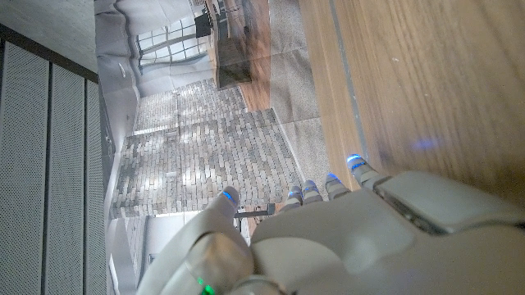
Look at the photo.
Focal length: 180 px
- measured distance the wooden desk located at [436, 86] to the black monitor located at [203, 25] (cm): 75.2
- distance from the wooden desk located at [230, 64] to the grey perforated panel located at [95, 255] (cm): 155.5
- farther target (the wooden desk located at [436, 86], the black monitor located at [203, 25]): black monitor
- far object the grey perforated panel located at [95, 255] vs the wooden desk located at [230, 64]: grey perforated panel
